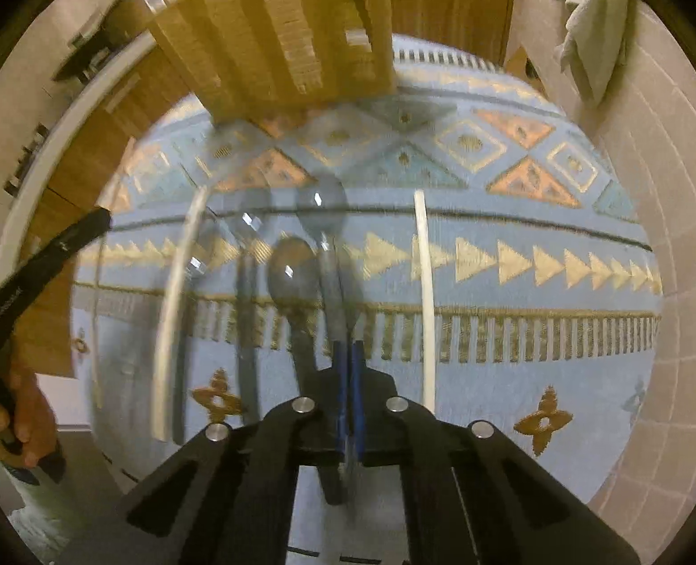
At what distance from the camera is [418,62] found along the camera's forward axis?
0.699ft

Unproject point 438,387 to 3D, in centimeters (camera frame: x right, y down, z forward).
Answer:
(4.9, 5.7, 13.7)

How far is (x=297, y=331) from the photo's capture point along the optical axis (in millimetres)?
156

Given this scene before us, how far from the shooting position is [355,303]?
0.16 metres

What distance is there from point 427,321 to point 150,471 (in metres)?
0.25

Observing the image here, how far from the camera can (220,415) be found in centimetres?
14.8

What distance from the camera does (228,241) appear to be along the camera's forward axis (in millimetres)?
180

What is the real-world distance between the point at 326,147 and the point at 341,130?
0.071 feet

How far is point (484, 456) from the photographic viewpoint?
52mm

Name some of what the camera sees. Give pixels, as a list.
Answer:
- slippery clear spoon (325, 209)

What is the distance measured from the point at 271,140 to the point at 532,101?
0.846 feet

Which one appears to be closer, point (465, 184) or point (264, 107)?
point (465, 184)

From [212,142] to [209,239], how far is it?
11.1 centimetres

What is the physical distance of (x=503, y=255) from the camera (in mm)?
151

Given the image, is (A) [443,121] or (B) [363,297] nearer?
(B) [363,297]

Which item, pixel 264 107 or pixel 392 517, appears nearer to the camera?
pixel 392 517

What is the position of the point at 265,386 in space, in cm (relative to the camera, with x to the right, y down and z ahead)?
(-4.9, 6.2, 15.0)

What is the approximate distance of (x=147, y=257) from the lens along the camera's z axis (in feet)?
0.63
